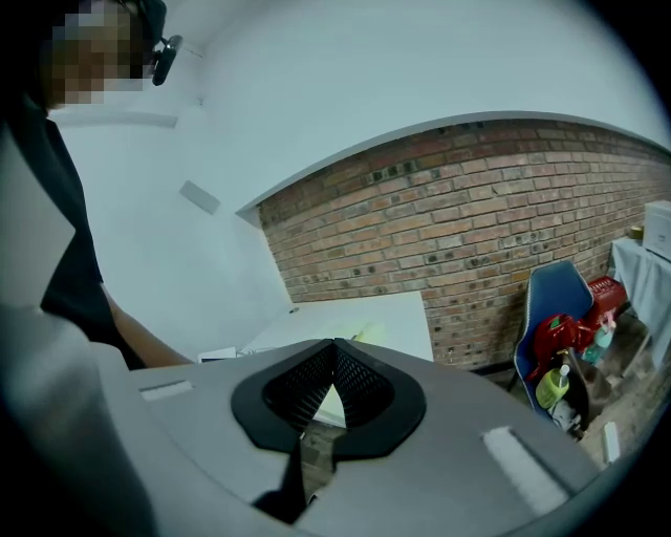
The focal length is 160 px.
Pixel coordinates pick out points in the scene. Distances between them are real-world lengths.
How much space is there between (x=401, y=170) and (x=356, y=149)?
206mm

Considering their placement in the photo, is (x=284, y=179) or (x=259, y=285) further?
(x=259, y=285)

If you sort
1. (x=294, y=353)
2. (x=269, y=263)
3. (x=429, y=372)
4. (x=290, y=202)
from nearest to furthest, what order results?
1. (x=429, y=372)
2. (x=294, y=353)
3. (x=290, y=202)
4. (x=269, y=263)

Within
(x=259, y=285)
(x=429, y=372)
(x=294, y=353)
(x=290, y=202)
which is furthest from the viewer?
(x=259, y=285)

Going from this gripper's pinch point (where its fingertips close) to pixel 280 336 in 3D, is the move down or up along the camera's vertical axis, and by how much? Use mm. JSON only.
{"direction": "down", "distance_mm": 300}

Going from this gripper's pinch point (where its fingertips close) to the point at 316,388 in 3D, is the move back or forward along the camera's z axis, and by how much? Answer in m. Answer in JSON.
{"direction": "back", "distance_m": 0.020}

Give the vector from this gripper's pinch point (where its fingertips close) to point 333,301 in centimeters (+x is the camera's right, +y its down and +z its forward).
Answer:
(0.3, 16.0, 81.1)

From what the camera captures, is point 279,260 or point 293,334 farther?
point 279,260

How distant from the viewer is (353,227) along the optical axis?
29.27 inches

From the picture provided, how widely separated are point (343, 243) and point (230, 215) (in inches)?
25.92

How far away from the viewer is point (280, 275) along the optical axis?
40.32 inches

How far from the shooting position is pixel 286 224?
0.876 m

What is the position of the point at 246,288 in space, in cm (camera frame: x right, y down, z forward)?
(-53.3, 14.3, 88.6)

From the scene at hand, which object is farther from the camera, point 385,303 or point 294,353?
point 385,303

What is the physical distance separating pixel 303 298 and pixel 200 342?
65.6 cm

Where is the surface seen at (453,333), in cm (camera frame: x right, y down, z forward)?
(67.6, 38.5, 73.7)

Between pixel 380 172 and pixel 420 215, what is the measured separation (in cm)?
25.7

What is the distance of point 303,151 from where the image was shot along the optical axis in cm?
54.9

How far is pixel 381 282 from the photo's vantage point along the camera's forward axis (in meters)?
0.787

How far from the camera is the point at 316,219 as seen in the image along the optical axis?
31.57 inches

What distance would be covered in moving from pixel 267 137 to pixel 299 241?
550 millimetres

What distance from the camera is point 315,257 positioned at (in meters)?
0.879

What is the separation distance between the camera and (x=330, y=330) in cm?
66.4

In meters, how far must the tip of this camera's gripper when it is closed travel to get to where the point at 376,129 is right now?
0.638

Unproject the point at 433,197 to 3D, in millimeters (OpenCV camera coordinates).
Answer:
(417, -286, 575)

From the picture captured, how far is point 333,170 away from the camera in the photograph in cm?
68.2

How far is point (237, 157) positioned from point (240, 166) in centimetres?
5.5
